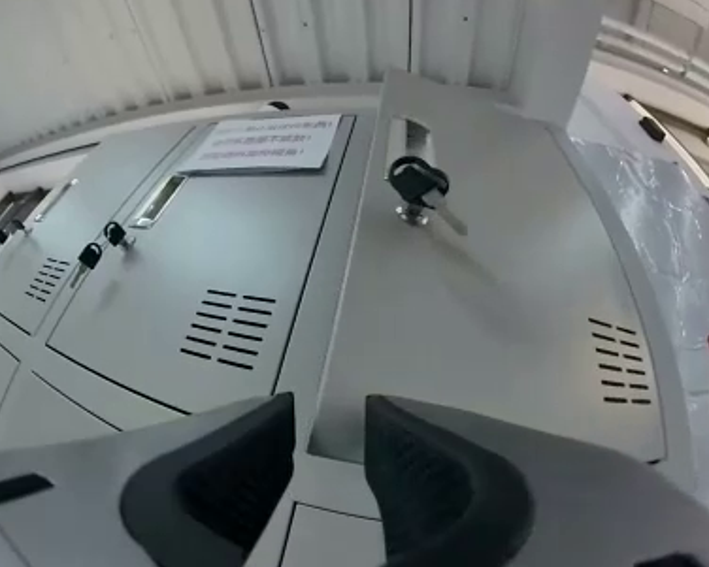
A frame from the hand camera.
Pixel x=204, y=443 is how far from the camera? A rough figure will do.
6 centimeters
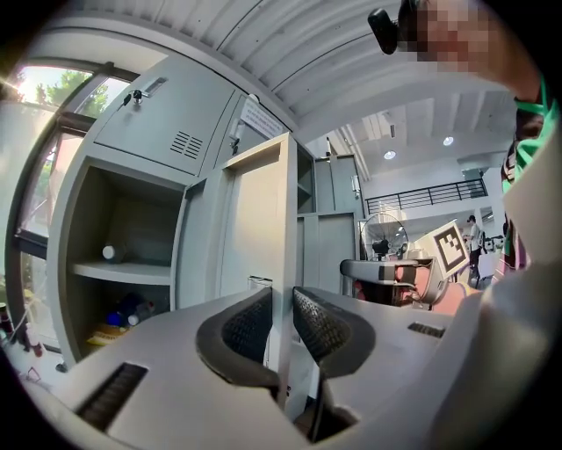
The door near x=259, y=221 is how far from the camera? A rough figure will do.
14 centimeters
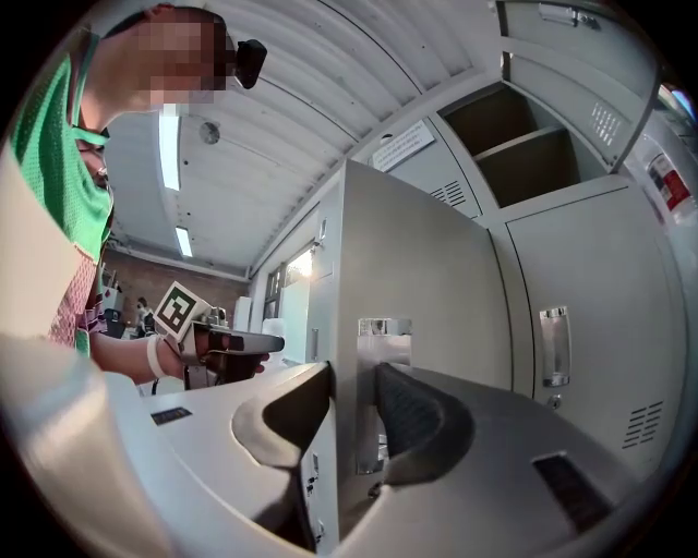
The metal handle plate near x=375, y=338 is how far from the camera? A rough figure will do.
10 centimeters
